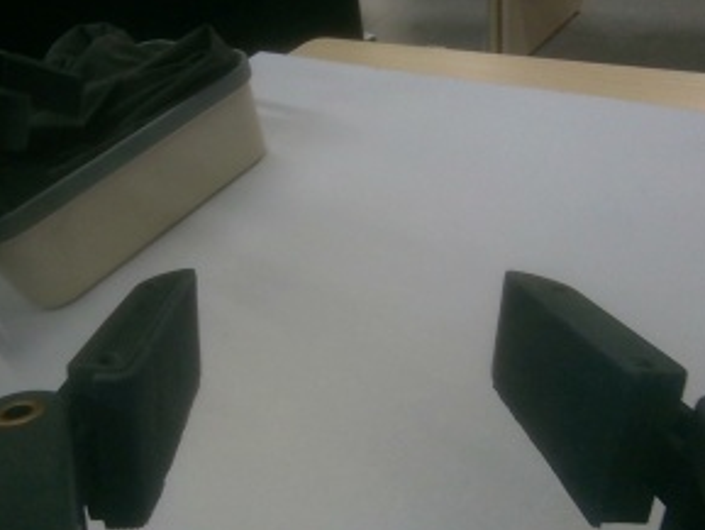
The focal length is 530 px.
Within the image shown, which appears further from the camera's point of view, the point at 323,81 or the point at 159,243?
the point at 323,81

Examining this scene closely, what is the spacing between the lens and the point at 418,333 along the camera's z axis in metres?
0.31

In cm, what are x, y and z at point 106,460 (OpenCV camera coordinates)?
(-3.2, 2.6, 6.6)

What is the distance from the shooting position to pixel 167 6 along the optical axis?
1.13 metres

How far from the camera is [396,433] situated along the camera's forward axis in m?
0.27

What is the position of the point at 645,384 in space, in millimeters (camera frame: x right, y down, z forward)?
(36, 15, 69)

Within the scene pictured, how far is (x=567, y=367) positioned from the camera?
0.267 ft

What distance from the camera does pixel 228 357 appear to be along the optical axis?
0.32 meters

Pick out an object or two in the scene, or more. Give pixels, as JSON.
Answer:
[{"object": "cloth", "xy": [118, 62]}]

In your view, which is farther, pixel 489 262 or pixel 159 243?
pixel 159 243

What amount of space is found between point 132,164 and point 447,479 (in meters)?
0.30

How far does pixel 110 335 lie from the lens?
7.4 centimetres

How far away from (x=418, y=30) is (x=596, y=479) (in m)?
2.56

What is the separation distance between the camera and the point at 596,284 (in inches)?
12.43

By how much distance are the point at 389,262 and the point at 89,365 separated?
298mm

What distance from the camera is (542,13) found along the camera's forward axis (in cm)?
196.6

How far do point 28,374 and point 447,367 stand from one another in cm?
27.6

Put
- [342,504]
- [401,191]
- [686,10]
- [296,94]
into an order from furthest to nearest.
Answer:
[686,10] > [296,94] > [401,191] > [342,504]
